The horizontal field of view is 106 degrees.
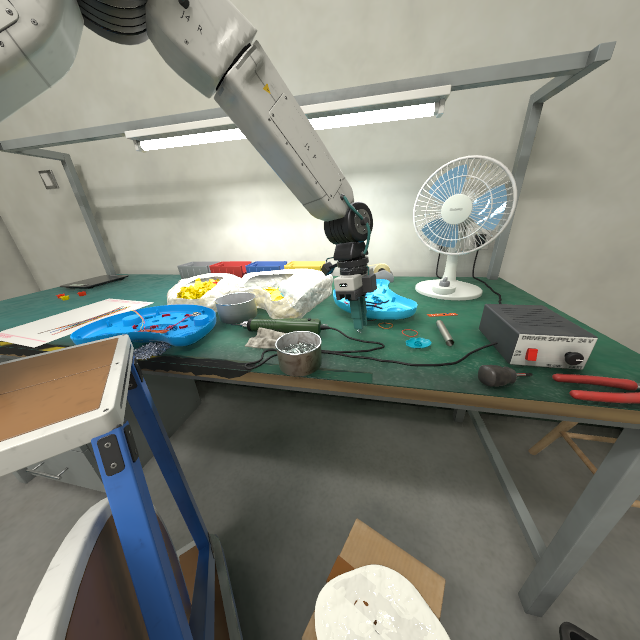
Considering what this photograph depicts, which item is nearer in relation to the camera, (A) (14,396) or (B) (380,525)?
(A) (14,396)

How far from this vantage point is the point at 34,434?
0.247 meters

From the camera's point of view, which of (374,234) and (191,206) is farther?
(191,206)

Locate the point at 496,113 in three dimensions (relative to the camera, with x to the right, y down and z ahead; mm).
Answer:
(598, -700, 818)

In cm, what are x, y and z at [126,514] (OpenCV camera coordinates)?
(-21.9, 22.0, 27.3)

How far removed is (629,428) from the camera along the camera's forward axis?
1.374 feet

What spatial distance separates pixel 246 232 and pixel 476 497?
148.2 cm

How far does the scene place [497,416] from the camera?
1.275 metres

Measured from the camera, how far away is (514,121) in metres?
0.816

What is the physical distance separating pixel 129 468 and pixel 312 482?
2.961ft

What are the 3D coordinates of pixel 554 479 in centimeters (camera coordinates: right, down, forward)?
(94.7, 64.4, 97.4)

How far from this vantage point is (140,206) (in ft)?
4.029

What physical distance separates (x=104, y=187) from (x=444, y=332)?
1.690 metres

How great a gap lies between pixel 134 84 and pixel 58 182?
705mm

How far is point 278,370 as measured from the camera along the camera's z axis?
0.464 metres

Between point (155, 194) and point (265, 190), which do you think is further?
point (155, 194)

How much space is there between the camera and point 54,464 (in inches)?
37.52

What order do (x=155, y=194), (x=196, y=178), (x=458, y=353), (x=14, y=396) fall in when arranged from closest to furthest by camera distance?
(x=14, y=396), (x=458, y=353), (x=196, y=178), (x=155, y=194)

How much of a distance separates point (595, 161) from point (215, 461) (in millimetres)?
1867

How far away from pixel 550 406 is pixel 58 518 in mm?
1590

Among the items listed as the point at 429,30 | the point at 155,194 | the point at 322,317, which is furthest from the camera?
the point at 155,194

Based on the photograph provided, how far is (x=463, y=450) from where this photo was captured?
3.628 ft

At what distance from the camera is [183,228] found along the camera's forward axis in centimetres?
122.8
